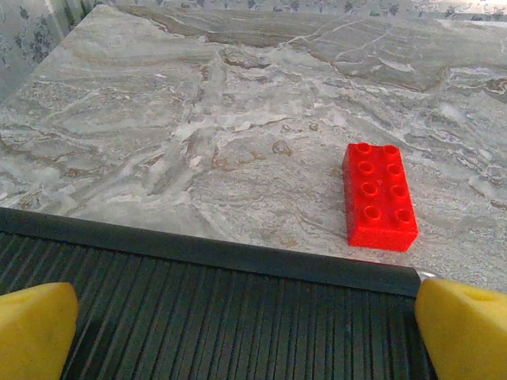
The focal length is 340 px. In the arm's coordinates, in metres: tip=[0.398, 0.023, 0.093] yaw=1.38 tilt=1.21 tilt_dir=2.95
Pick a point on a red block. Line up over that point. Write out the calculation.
Red block: at (382, 222)
Going straight down, the gripper lands at: (243, 373)
Offset right in the picture: about 0.073 m
Offset up in the picture: about 0.066 m
Picture right, in the arm's axes = (cos(yaw), sin(yaw)) = (cos(1.38), sin(1.38)) = (0.190, 0.982)
Picture up, in the arm's axes = (-sin(yaw), cos(yaw)) = (-0.982, 0.190)
Move = offset right * picture right + offset up * picture up = 0.073 * (0.190, 0.982) + 0.066 * (-0.982, 0.190) = (-0.051, 0.084) m
Goal = tip + move = (0.398, 0.023) + (-0.051, 0.084) = (0.347, 0.107) m
Length of the move = sqrt((-0.051)^2 + 0.084^2) = 0.098 m
Lined up to begin with (within 0.02 m)? 0.098 >= 0.02, so no
